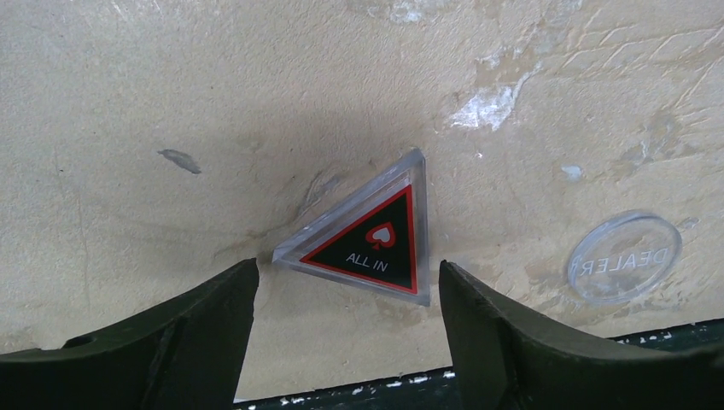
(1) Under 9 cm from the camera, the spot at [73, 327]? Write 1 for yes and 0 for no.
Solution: 0
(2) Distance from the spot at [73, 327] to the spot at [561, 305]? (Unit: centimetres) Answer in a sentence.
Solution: Going straight from the spot at [561, 305] to the spot at [73, 327] covers 23.3 cm.
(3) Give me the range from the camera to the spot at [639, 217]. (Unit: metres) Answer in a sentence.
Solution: Relative to the camera, the spot at [639, 217] sits at a depth of 0.160 m.
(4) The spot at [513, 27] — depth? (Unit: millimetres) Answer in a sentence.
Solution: The distance from the camera to the spot at [513, 27] is 119 mm.
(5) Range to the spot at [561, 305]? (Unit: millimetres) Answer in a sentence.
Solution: The camera sees the spot at [561, 305] at a depth of 185 mm.
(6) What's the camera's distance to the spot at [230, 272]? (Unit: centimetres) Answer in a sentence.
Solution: The spot at [230, 272] appears at a camera distance of 12.4 cm.
